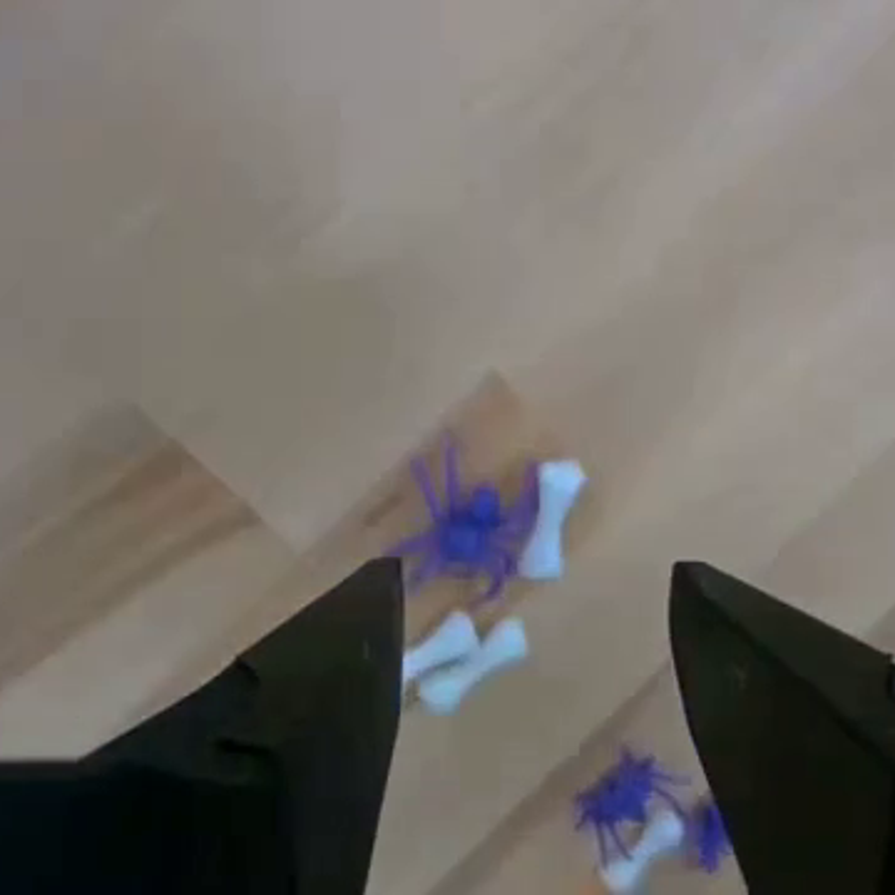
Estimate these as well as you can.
If the camera had to face away from the purple spider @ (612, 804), which way would it rotate, left or right? Answer: Left.
Which side edge, right or left, would the purple spider leave the frame through if it took the shortest horizontal path out? Answer: Right.
